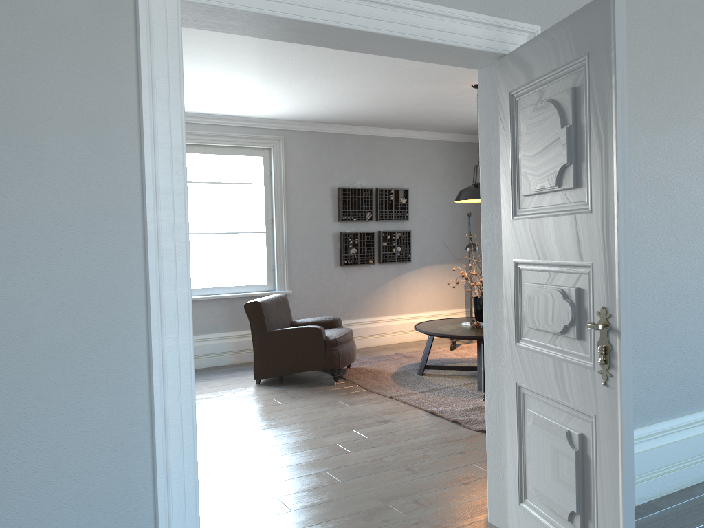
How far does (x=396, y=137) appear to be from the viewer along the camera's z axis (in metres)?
7.84

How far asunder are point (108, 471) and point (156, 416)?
0.67 feet

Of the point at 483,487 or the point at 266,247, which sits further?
the point at 266,247

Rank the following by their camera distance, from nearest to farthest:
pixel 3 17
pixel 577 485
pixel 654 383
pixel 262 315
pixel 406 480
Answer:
pixel 3 17, pixel 577 485, pixel 654 383, pixel 406 480, pixel 262 315

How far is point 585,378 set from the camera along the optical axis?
6.84 ft

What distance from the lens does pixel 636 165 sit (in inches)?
117

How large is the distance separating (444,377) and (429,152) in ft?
11.3

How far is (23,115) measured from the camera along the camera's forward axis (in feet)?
5.54

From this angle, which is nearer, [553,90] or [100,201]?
[100,201]

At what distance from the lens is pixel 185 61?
15.4 ft

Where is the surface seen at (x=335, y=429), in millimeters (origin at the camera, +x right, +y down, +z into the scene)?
(-118, 1189, 4281)

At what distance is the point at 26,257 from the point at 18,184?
0.66ft

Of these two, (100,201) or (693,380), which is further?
(693,380)

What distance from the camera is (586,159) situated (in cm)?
205

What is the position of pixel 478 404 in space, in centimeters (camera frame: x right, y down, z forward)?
(99, 113, 478)

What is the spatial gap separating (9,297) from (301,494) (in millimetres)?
1992

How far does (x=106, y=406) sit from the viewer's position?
1.80 meters

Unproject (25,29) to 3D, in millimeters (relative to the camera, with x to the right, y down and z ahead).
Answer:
(-906, -640, 1690)

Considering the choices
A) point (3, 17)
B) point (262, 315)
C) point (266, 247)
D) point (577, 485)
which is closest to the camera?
point (3, 17)

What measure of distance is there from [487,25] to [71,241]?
1774mm

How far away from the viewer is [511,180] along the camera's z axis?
253 centimetres

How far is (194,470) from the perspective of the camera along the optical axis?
1.92 metres

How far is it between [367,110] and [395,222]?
1.73 meters
